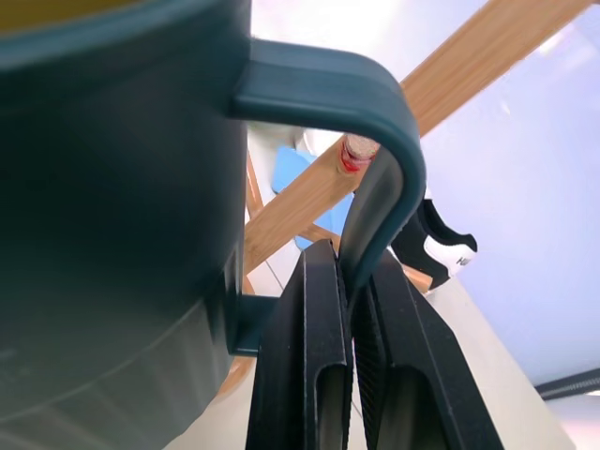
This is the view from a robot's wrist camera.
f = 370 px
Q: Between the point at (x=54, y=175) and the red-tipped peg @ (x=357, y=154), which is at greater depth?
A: red-tipped peg @ (x=357, y=154)
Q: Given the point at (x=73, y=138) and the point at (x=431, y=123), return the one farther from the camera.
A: point at (x=431, y=123)
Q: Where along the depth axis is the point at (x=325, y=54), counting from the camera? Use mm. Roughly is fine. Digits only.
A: 68
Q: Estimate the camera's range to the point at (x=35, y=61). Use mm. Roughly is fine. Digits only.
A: 44
